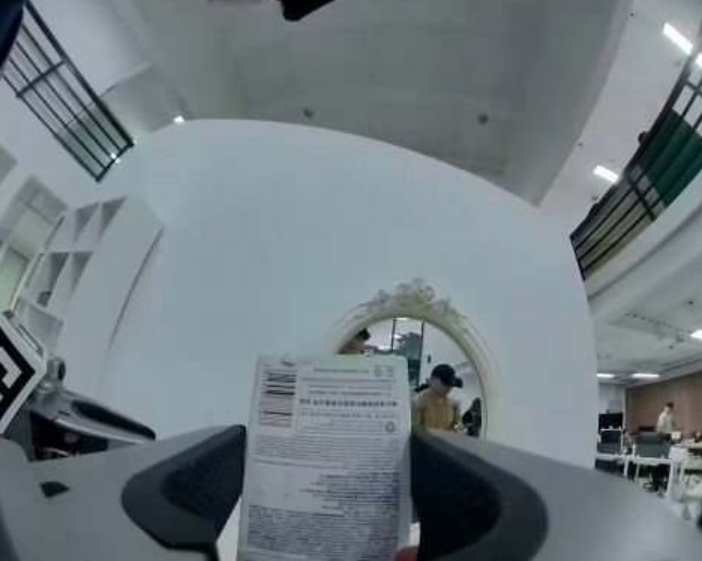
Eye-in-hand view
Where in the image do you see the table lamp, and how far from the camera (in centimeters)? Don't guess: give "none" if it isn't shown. none
When you look at this photo, can you tell me which of the two, the surface at <342, 201> or the surface at <318, 513>, is positioned farther away from the camera that took it? surface at <342, 201>
Guess how far the small packet is from the lens. (in centimeters)
Don't guess: give "none" if it isn't shown. 8.3
Let me know the depth of the surface at <123, 242>. (in centimeters) 84.8
